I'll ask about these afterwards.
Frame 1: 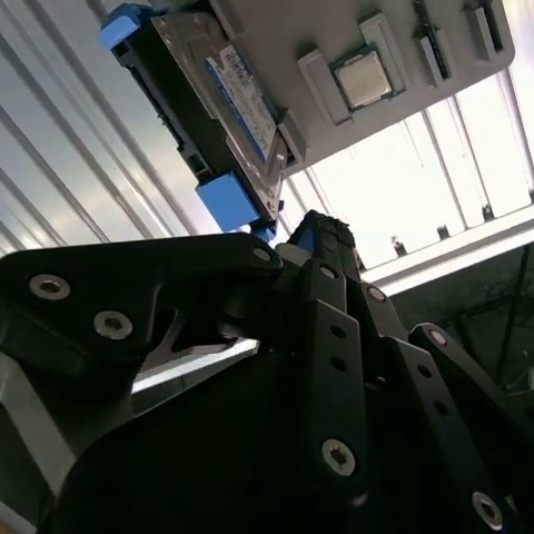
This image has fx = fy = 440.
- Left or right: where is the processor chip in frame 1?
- Right.
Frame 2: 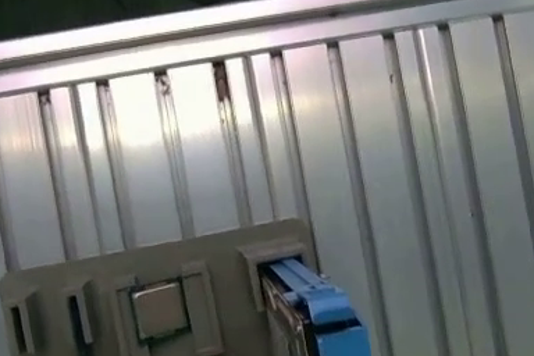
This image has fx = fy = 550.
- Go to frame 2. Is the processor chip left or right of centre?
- Left.
